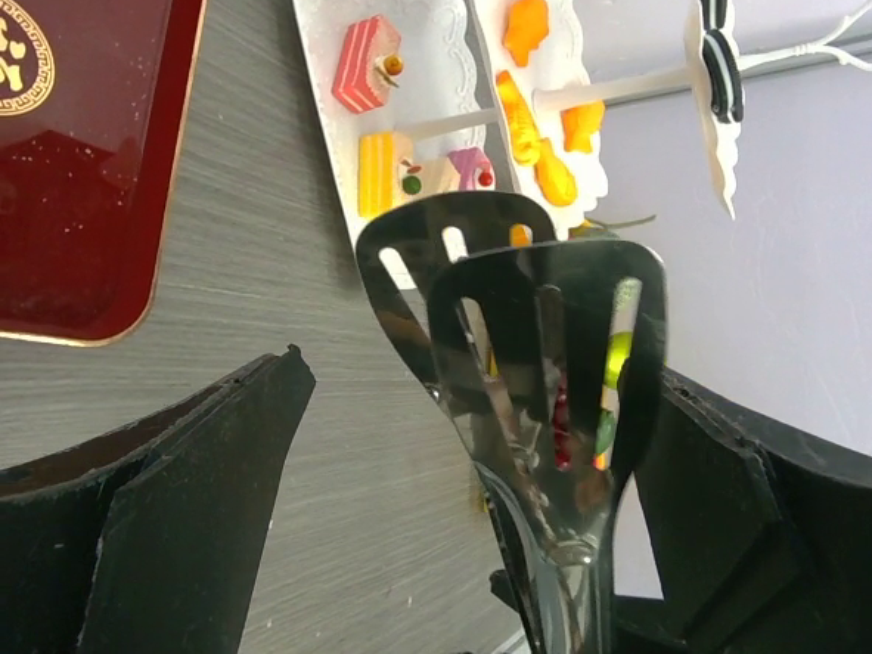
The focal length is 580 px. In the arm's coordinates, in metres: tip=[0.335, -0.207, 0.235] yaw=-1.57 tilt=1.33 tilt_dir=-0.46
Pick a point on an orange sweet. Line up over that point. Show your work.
Orange sweet: at (528, 19)
Where the gripper would land: (27, 386)
Gap right in the picture ≈ 0.202 m
Gap up in the picture ≈ 0.254 m
Picture right, in the arm's axes = (cos(yaw), sin(yaw)) = (cos(-1.57), sin(-1.57)) = (0.001, -1.000)
Picture up, in the arm's axes = (-sin(yaw), cos(yaw)) = (1.000, 0.001)
Move = gap right * picture right + gap up * picture up = 0.202 * (0.001, -1.000) + 0.254 * (1.000, 0.001) = (0.254, -0.202) m
Goal = tip + move = (0.335, -0.207) + (0.254, -0.202) = (0.589, -0.409) m
Length of the move = sqrt(0.254^2 + (-0.202)^2) = 0.325 m
Lined up before the move (within 0.02 m)? 0.325 >= 0.02, so no
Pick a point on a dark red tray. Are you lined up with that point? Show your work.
Dark red tray: at (104, 19)
Where the gripper would land: (27, 386)
Gap right in the picture ≈ 0.007 m
Gap up in the picture ≈ 0.180 m
Picture right, in the arm's axes = (cos(yaw), sin(yaw)) = (cos(-1.57), sin(-1.57)) = (0.001, -1.000)
Picture up, in the arm's axes = (-sin(yaw), cos(yaw)) = (1.000, 0.001)
Move = gap right * picture right + gap up * picture up = 0.007 * (0.001, -1.000) + 0.180 * (1.000, 0.001) = (0.180, -0.007) m
Goal = tip + move = (0.335, -0.207) + (0.180, -0.007) = (0.515, -0.214) m
Length of the move = sqrt(0.180^2 + (-0.007)^2) = 0.180 m
Lined up (within 0.02 m)? 0.180 >= 0.02, so no
